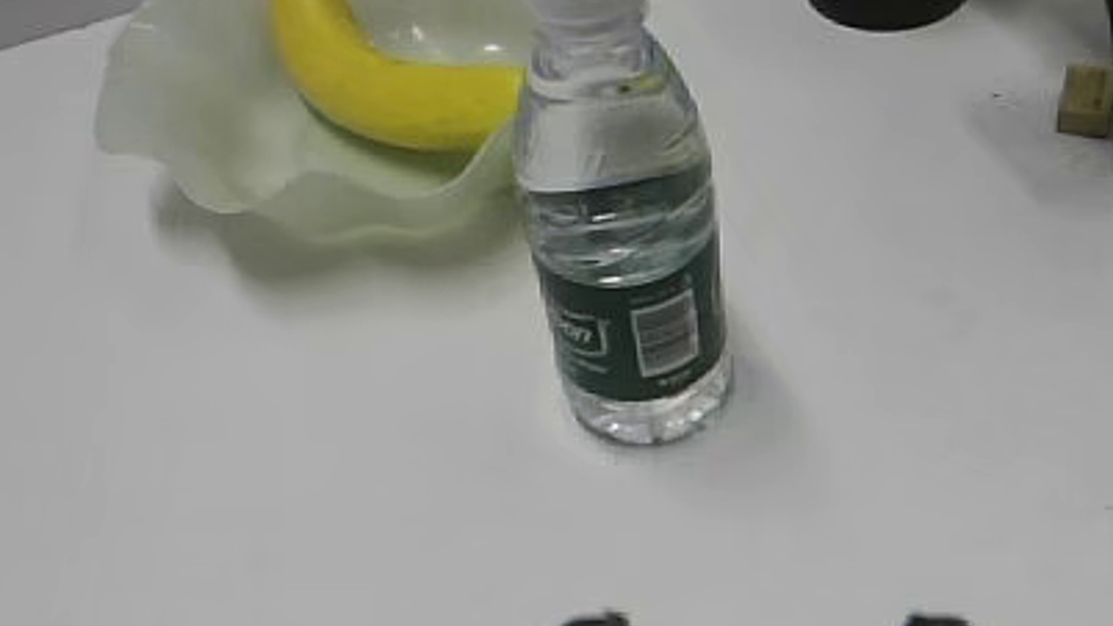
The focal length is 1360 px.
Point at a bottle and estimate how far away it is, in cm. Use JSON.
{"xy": [607, 134], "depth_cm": 37.0}
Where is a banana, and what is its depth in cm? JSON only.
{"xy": [416, 106], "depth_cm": 53.5}
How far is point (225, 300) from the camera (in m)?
0.520
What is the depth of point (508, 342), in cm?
49.4
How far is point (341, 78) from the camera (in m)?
0.556
